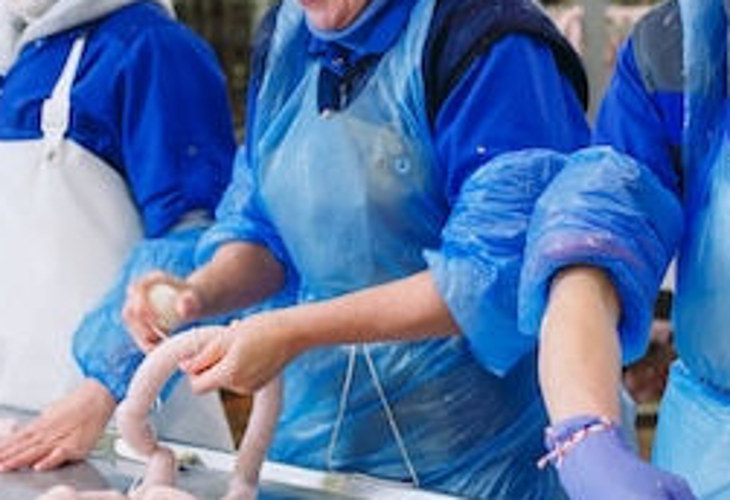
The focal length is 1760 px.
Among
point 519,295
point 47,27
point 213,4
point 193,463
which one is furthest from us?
point 213,4

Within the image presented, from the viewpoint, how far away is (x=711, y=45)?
2444 mm

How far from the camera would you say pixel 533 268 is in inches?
93.7

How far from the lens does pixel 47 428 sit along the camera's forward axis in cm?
300

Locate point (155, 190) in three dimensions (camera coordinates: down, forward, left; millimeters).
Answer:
(-120, 3511, 420)

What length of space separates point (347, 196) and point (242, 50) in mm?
8167

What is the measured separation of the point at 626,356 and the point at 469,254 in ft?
0.92

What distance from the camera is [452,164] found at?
2786 mm

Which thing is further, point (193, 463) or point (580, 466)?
point (193, 463)

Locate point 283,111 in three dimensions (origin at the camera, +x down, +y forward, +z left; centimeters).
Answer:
(-24, 305, 14)

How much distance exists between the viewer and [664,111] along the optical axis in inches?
98.4

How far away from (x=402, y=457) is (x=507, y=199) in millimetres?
597

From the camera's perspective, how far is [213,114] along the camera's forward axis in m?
3.57

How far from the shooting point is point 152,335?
9.28 feet

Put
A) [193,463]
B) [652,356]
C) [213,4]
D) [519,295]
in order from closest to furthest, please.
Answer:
1. [519,295]
2. [193,463]
3. [652,356]
4. [213,4]

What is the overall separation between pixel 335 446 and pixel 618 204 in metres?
0.88

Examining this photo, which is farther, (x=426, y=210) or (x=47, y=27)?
(x=47, y=27)

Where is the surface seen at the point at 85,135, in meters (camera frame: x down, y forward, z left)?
(-0.24, 3.59, 0.57)

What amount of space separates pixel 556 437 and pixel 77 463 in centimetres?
113

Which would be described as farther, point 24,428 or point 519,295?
point 24,428

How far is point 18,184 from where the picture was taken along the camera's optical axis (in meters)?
3.62

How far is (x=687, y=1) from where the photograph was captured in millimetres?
2474

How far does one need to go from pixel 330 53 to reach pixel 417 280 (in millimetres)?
513
